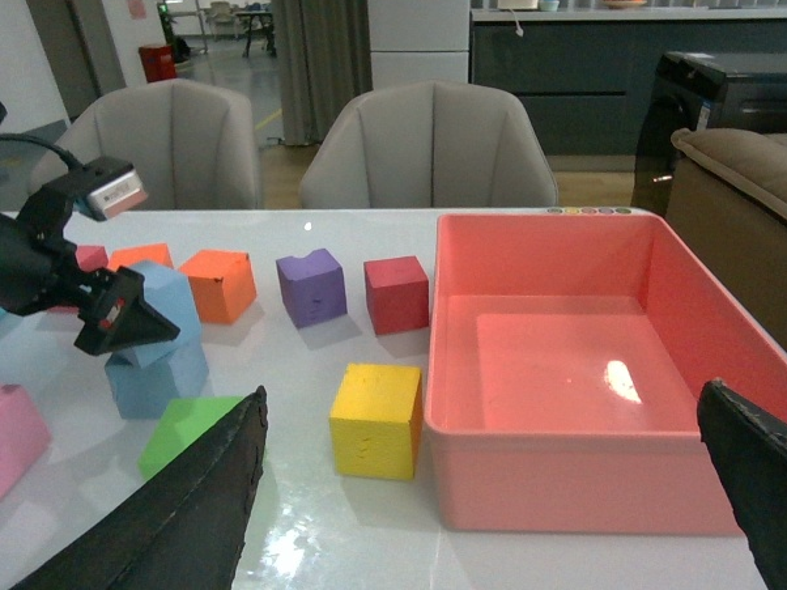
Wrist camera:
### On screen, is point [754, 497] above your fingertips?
no

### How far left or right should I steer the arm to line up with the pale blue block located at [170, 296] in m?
0.213 to the left

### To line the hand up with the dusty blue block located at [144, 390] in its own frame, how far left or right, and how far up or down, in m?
0.245 to the left, 0.233 down

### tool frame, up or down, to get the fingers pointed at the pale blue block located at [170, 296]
down

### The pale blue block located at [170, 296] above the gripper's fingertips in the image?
yes

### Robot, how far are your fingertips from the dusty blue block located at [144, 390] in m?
0.426

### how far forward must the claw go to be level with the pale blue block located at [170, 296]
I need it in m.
0.285

